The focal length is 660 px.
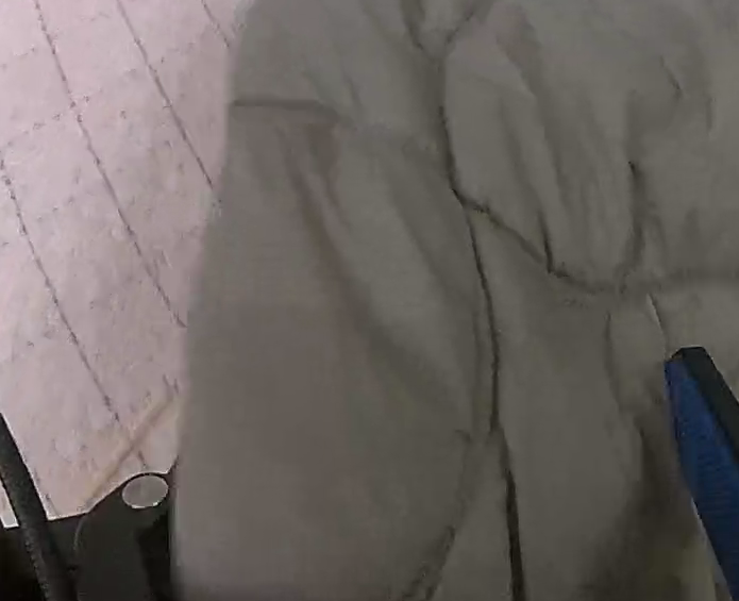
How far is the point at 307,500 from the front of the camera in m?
0.092

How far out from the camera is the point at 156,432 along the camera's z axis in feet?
0.589

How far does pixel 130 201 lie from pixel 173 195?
0.049ft

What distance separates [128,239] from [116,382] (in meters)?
0.045

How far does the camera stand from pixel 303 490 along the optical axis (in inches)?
3.64

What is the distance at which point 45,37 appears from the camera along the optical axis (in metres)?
0.212

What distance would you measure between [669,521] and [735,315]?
0.166 feet

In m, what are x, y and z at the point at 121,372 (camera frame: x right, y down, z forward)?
(-0.073, 0.023, 0.183)

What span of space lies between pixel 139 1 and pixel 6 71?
2.38 inches

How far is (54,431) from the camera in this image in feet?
0.562

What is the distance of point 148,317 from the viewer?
0.625 ft

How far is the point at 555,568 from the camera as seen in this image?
4.00 inches

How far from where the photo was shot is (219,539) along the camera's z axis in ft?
0.281

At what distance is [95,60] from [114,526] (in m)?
0.189

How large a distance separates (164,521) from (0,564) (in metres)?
0.025

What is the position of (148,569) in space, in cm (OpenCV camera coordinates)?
(-2.8, 3.4, 7.4)

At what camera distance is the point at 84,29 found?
218mm

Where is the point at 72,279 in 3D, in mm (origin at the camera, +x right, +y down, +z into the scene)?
(-92, -3, 188)
